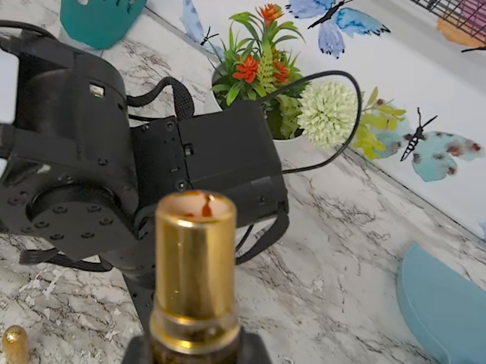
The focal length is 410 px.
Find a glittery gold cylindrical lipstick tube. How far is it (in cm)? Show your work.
Position in the image: (195, 206)
Opposite edges: (151, 342), (238, 342)
Size in the image = 238 - 151 = 87 px
Physical size ≈ 1.6 cm
Depth = focal length × physical size / size in the image = 410 × 1.6 / 87 = 7.5 cm
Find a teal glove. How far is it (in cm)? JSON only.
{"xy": [98, 24], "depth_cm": 63.7}
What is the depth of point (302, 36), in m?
0.606
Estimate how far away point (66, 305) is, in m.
0.391
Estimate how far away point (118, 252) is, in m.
0.216
